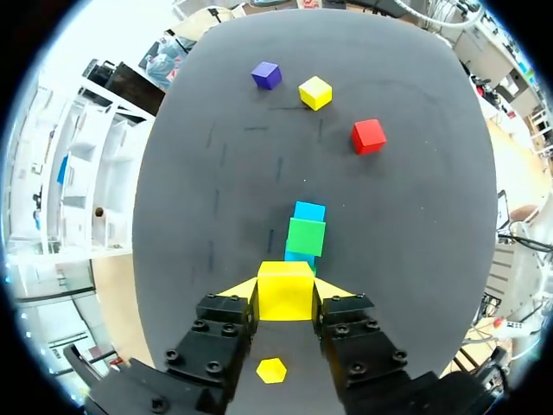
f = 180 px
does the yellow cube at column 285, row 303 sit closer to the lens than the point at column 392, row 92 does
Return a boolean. true
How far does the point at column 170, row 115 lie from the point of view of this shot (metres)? 0.272 m
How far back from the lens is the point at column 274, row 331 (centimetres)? 21.1 cm
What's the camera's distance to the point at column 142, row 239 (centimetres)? 26.9 cm
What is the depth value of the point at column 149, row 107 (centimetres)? 110.2 cm
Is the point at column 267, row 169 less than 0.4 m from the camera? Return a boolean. true
